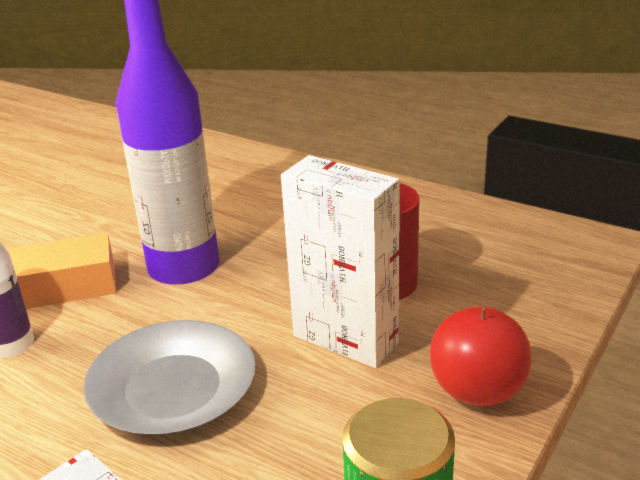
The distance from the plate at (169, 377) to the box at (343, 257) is 7.3 inches.
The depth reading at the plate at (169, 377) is 28.2 inches.
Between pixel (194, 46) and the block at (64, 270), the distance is 131.6 inches.
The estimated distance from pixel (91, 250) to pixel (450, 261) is 14.3 inches.
